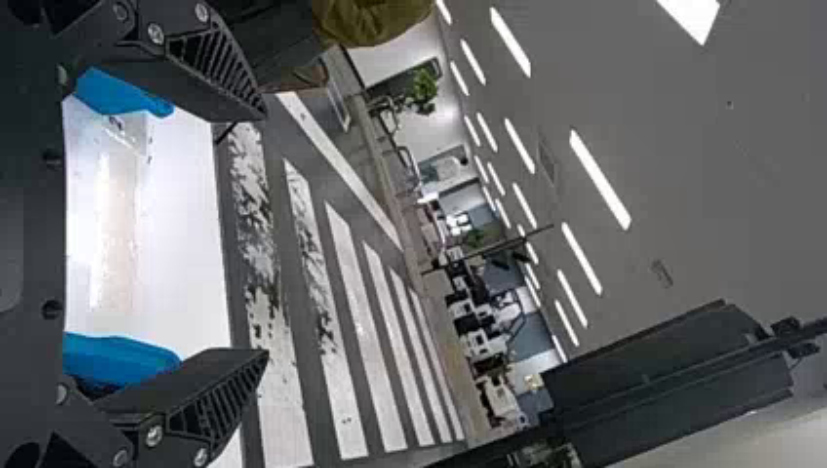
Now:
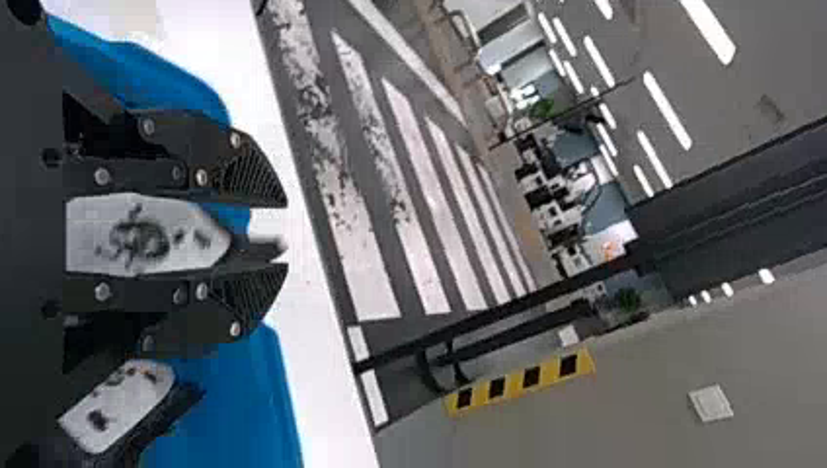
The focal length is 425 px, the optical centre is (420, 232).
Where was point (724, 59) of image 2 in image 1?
[623, 225]
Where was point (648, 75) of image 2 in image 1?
[565, 224]
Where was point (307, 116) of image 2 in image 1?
[246, 242]
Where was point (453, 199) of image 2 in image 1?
[382, 327]
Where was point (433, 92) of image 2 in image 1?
[372, 215]
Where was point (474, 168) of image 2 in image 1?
[406, 293]
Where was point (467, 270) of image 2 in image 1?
[389, 405]
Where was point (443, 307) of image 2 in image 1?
[361, 449]
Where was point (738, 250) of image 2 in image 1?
[636, 426]
